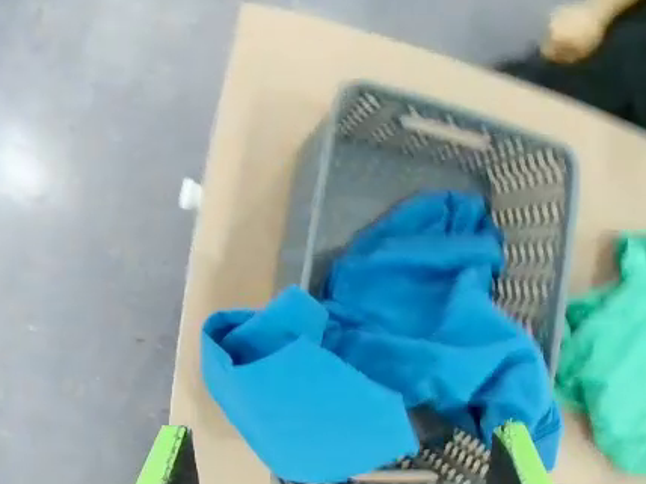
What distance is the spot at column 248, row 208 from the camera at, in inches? 18.6 inches or so.
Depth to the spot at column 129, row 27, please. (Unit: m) Roughly 1.283 metres.
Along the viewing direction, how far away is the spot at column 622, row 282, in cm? About 55.0 centimetres from the camera.
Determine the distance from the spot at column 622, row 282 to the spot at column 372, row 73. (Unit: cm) Best guess: 35.6 centimetres.
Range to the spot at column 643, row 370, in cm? It's about 51.7 centimetres away.
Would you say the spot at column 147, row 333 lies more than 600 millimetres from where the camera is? Yes.
